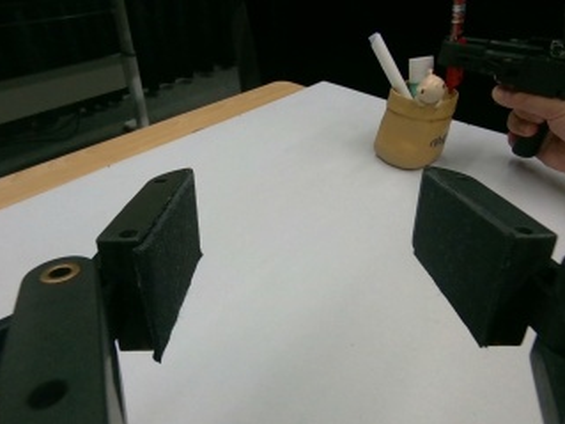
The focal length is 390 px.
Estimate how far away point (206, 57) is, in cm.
260.5
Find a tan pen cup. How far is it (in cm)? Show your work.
Location: (413, 130)
Edges: (383, 116), (444, 134)
Size in pixels = √((444 - 383)² + (134 - 116)²) = 64 px
Real size ≈ 6.8 cm
Distance = focal length × real size / size in pixels = 390 × 6.8 / 64 = 41.4 cm
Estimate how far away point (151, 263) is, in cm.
7.8
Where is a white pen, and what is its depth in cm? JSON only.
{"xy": [376, 39], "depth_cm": 39.3}
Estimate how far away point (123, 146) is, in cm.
50.7
